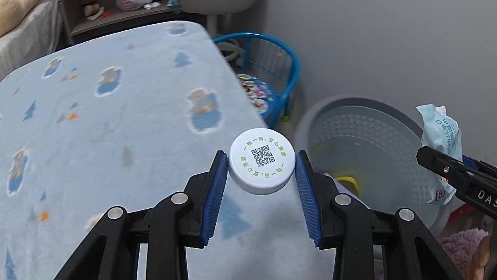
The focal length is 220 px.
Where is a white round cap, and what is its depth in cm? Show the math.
Position in the image: (262, 156)
Opposite edges: (261, 128), (261, 194)
Size in the image = 194 - 128 = 66 px
Actual size ≈ 3.8 cm
Depth = focal length · actual size / size in the image = 220 · 3.8 / 66 = 12.7 cm
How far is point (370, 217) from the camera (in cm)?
6.3
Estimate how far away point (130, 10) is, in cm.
94.0
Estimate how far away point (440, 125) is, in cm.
14.9
